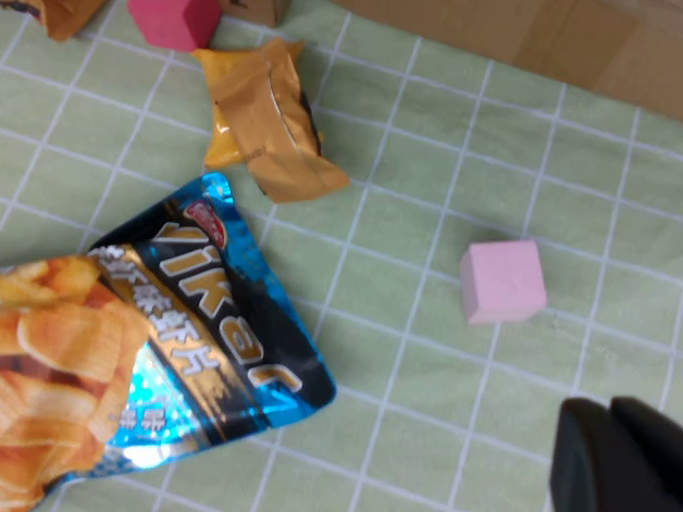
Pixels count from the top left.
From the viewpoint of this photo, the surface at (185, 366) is thirty-three centimetres away.
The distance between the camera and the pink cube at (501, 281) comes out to thirty-five centimetres.
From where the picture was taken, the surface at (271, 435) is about thirty-six centimetres away.
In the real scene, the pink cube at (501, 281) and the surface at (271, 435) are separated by fifteen centimetres, point to point.
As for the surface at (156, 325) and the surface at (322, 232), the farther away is the surface at (322, 232).
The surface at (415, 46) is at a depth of forty-four centimetres.
